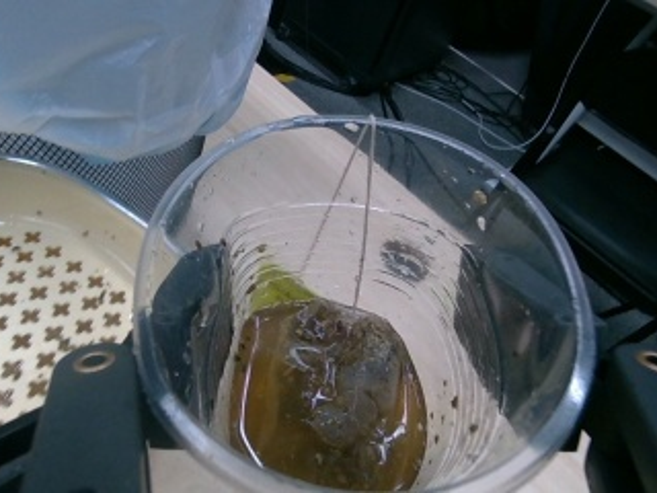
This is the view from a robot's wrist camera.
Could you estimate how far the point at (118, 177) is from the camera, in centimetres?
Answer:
21.9 centimetres.
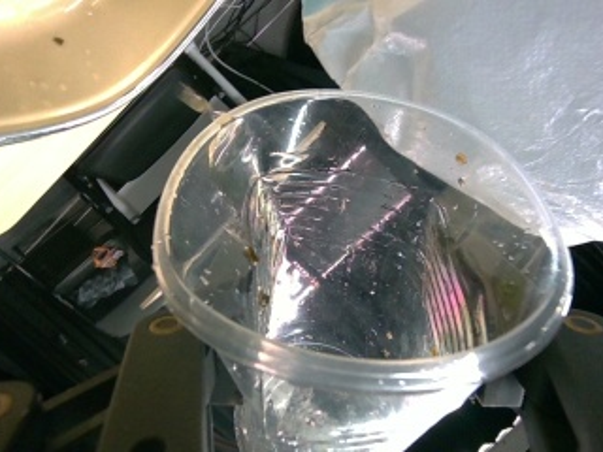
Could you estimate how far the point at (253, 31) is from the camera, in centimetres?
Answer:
222.2 centimetres.
